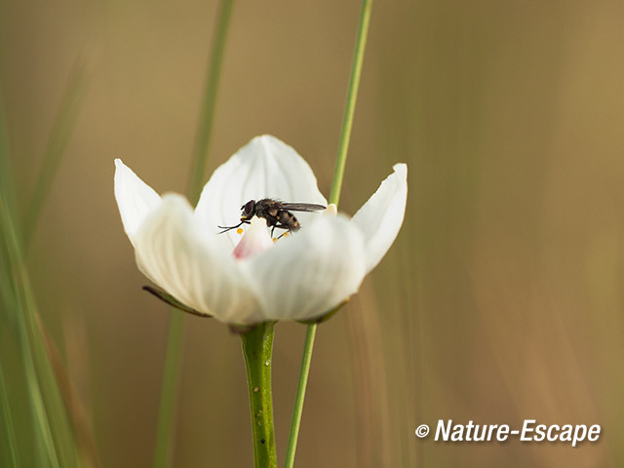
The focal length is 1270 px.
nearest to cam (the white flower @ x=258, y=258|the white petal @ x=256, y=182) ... white flower
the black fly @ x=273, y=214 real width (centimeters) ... 0.3
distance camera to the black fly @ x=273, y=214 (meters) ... 0.121
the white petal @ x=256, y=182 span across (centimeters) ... 1.2
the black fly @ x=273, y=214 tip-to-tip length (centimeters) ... 1.0
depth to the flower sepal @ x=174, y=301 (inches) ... 4.0
